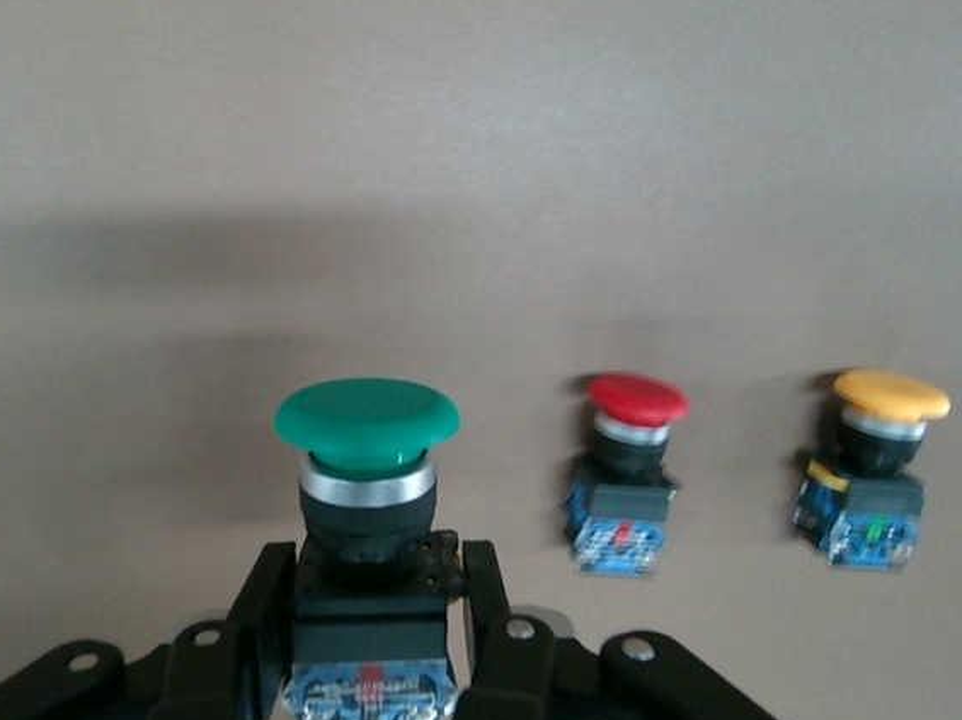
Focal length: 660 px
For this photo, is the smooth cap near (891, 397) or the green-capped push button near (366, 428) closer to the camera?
The green-capped push button.
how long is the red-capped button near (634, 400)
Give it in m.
Approx. 0.04 meters.
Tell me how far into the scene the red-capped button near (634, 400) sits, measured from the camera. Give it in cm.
Approx. 25 centimeters.
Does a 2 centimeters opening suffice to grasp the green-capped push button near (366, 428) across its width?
No.
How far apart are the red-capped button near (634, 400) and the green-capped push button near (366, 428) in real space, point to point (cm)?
Approx. 15 centimeters.
